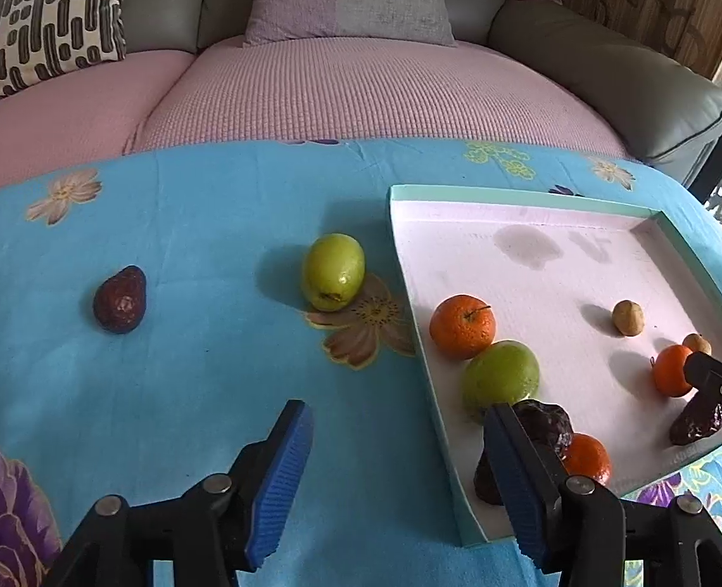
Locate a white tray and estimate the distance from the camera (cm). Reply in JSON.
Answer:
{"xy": [539, 239], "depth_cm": 29.1}

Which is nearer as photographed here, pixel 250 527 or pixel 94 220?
pixel 250 527

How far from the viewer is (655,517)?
5.7 centimetres

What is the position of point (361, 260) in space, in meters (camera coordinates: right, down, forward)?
(0.000, -0.020, 0.229)

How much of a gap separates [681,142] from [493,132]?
0.380 meters

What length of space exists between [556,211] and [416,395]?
21.0 centimetres

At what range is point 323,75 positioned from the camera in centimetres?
46.6

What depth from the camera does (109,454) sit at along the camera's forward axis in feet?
0.518

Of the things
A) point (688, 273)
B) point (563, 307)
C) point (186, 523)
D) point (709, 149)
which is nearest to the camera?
point (186, 523)

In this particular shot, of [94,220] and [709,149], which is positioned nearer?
[94,220]

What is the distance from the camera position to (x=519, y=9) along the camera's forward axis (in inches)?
28.97

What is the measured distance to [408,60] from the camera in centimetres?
53.1

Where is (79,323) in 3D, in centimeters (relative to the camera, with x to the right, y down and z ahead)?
(-18.4, 1.7, 20.5)

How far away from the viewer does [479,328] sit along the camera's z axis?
0.194 m

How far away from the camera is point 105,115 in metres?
0.419

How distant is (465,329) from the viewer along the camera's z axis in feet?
0.638

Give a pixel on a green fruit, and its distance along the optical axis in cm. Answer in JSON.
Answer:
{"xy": [500, 380], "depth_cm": 16.8}

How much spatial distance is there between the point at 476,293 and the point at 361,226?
0.097 metres

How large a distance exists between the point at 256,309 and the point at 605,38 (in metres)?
0.856

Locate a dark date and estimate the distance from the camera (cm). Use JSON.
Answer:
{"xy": [120, 299], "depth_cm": 19.6}
